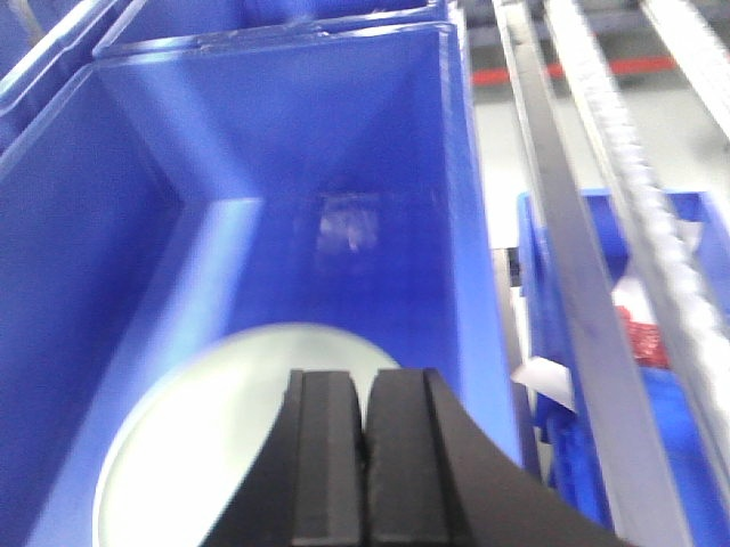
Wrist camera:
**Under 20 cm from the camera, the green plate at 218,432?**
No.

**Distance, the large blue bin at 342,136 to the green plate at 218,432 (centimeters)?**
30.4 cm.

**What's the camera depth reading for the large blue bin at 342,136 (centimeters)?**
56.4 cm.

**How far away from the viewer does the point at 268,241 sit (centimeters)?**
57.4 cm.

**Distance of the point at 568,17 from the lens (centimeters)?**
86.1 cm.

**Find the depth of the point at 367,138. (Unit: centimeters)**
56.3 cm.

**Is the camera more than 20 cm away from the point at 461,342?**
Yes.

**Of the point at 343,343 and the point at 152,51, which sits deeper in the scene?**
The point at 152,51.

